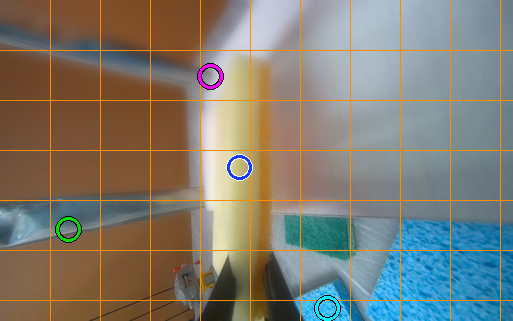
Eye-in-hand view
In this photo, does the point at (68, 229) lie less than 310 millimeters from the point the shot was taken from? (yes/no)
yes
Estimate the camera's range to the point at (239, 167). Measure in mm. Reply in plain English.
About 81 millimeters from the camera.
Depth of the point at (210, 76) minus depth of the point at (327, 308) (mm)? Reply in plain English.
That's about 95 millimeters.
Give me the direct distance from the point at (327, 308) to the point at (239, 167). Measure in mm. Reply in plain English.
Roughly 175 millimeters.
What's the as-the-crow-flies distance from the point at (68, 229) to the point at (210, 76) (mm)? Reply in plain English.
Estimated: 223 millimeters.
